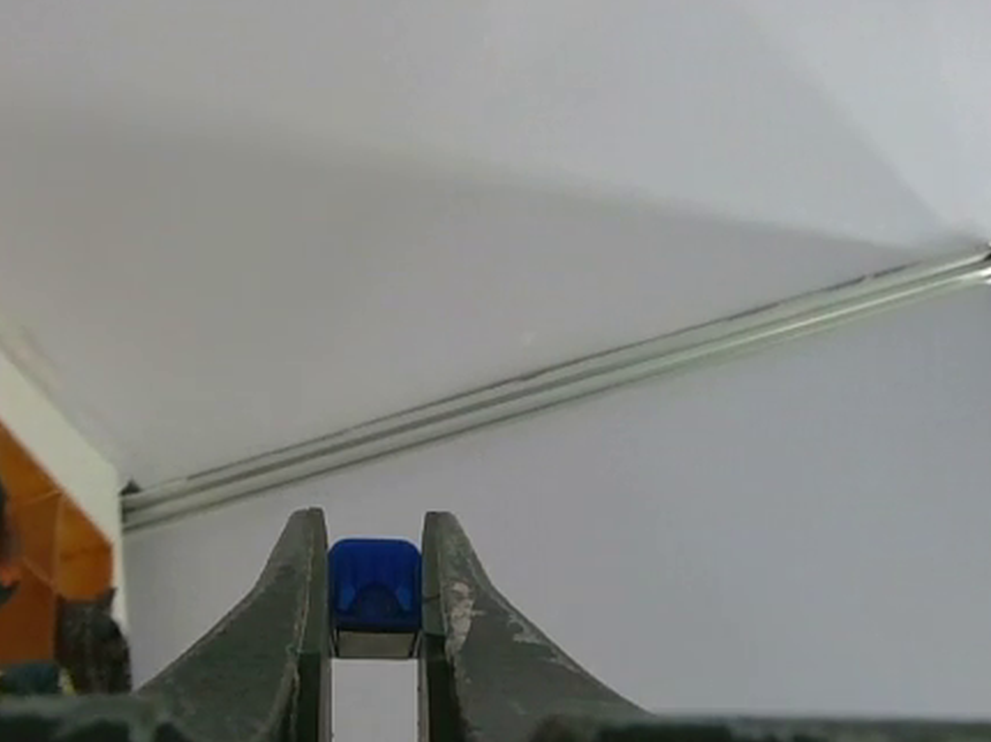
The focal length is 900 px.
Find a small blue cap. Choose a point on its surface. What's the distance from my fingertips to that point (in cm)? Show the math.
Where the fingertips would meet: pixel (379, 534), depth ≈ 14.9 cm
Small blue cap: pixel (372, 570), depth ≈ 13.2 cm
Ahead = object depth - fingertip depth = 13.2 - 14.9 = -1.7 cm
Right of the fingertips ≈ -0.1 cm
Down from the fingertips ≈ 0.3 cm
Straight-line distance = √(ahead² + right² + down²) = √((-1.7)² + (-0.1)² + 0.3²) = 1.7 cm
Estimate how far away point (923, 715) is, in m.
0.729
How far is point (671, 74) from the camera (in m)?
0.666
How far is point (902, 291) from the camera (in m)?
0.933
